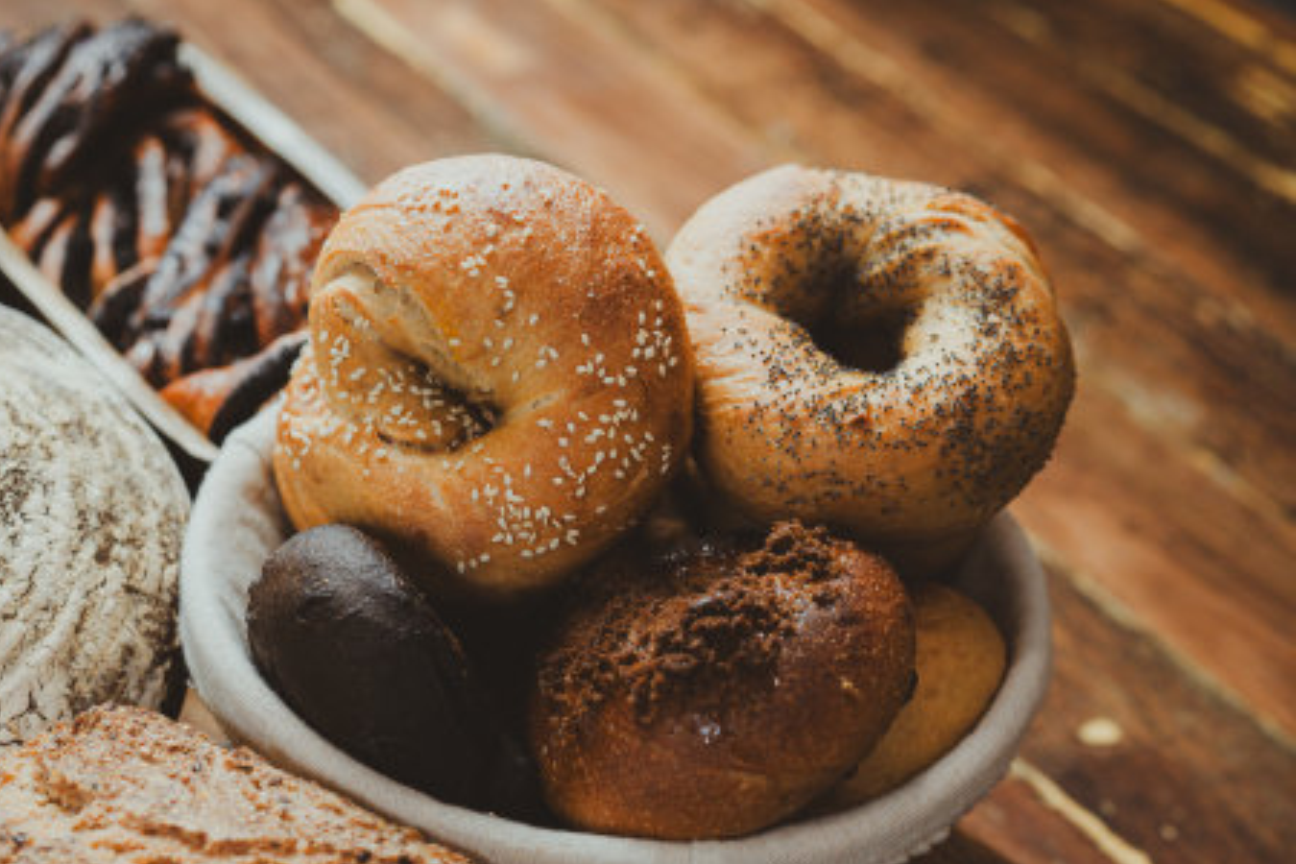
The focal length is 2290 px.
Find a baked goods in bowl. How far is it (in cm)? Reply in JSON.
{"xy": [588, 862], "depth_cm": 57.6}
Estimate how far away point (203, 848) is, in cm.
56.5
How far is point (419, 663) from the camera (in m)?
0.580
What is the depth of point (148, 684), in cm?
67.4
